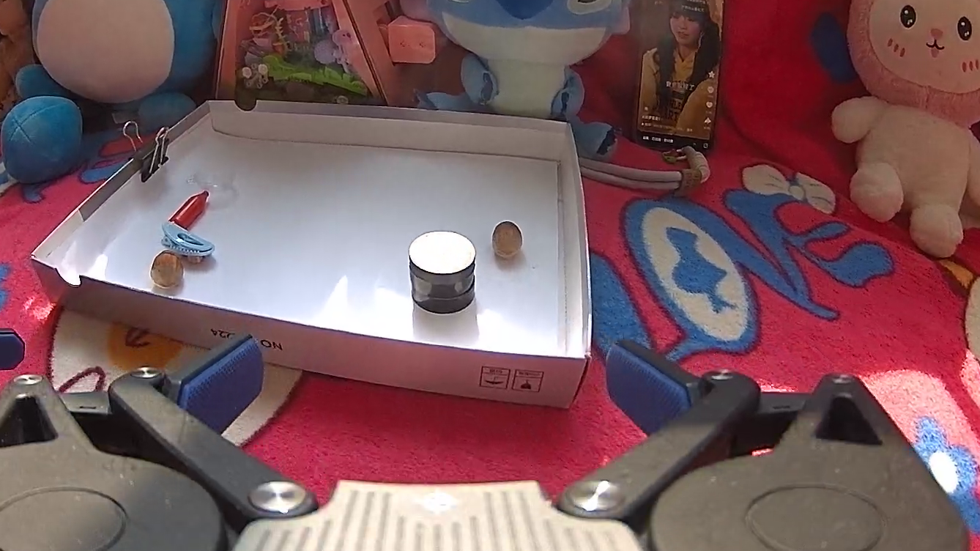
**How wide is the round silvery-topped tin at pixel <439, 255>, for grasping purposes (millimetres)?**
31 mm

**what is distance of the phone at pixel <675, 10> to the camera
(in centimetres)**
Around 41.6 cm.

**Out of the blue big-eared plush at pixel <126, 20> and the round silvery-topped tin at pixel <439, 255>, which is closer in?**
The round silvery-topped tin is closest.

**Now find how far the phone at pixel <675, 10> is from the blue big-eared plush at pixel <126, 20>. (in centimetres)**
Roughly 47.0 cm in a straight line.

